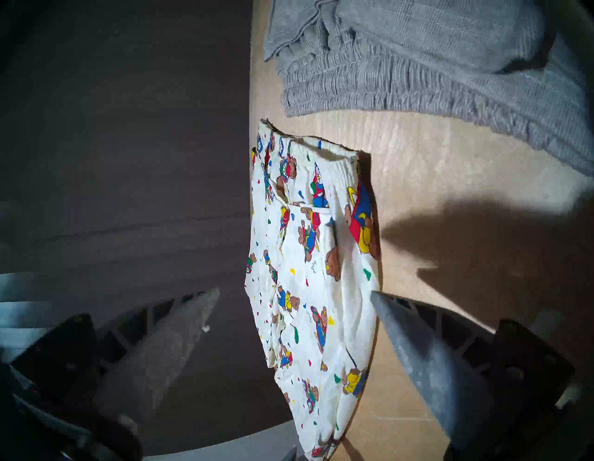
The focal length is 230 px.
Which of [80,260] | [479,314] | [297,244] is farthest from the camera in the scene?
[80,260]

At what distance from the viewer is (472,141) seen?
90 millimetres

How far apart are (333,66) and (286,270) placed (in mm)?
239

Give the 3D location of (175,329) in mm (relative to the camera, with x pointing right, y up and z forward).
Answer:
(-43, -37, 77)

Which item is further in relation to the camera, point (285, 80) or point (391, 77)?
point (285, 80)

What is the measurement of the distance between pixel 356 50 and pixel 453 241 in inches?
4.91

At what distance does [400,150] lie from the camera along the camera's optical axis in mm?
129

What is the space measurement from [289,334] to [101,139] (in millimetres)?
921

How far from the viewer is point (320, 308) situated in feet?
0.791

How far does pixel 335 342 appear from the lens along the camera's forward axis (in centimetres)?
20.7

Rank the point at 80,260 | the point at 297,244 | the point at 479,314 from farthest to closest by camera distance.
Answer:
the point at 80,260 → the point at 297,244 → the point at 479,314

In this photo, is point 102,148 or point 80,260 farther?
point 80,260

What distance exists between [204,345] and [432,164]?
65.30 inches

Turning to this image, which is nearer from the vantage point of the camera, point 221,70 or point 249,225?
point 221,70

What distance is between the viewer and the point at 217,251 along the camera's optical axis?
3.688 feet

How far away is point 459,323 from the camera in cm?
6.7

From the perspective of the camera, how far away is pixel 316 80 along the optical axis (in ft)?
0.558

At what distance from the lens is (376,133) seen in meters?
0.144

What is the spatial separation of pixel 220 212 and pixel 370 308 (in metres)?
0.966

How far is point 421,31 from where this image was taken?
78 millimetres

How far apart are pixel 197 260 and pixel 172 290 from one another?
22.9cm

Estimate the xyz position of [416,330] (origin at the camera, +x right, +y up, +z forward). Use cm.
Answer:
(4.3, -3.6, 7.5)

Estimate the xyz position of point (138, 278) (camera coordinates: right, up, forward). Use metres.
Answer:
(-0.760, -0.243, 1.027)
